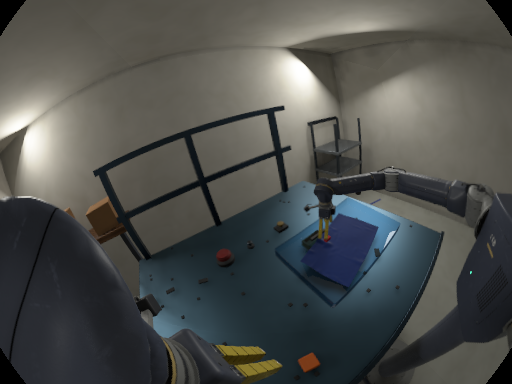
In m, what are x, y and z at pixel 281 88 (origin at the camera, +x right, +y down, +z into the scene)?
(0.311, -1.262, 1.938)

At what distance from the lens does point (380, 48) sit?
4.792 feet

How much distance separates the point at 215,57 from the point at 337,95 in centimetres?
203.0

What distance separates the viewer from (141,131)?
4.420ft

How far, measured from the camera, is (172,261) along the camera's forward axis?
1038 mm

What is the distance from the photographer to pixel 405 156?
1926 mm

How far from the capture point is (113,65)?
884mm

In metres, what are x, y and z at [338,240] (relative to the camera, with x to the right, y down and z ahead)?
(0.435, 0.256, 0.861)

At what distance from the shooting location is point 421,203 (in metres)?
1.892

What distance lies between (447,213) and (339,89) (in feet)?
8.411

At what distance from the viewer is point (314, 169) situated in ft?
8.525

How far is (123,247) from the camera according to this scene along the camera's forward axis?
150.2 centimetres

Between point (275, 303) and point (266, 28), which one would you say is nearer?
point (275, 303)

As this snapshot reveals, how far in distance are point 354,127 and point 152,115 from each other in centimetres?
283.0

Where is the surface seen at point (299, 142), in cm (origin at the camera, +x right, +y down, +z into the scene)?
(58.2, -66.2, 230.7)

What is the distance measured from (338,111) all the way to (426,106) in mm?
1462

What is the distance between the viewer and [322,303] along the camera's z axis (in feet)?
2.011

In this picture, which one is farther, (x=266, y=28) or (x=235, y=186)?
(x=235, y=186)

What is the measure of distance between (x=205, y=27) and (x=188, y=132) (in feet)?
2.926

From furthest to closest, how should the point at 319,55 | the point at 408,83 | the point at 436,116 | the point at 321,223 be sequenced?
the point at 319,55
the point at 408,83
the point at 436,116
the point at 321,223

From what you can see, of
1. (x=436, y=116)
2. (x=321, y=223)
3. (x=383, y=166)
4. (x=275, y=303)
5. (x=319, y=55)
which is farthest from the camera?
(x=383, y=166)

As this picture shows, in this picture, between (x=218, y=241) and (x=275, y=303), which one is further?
(x=218, y=241)

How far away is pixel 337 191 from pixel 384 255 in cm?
43.7
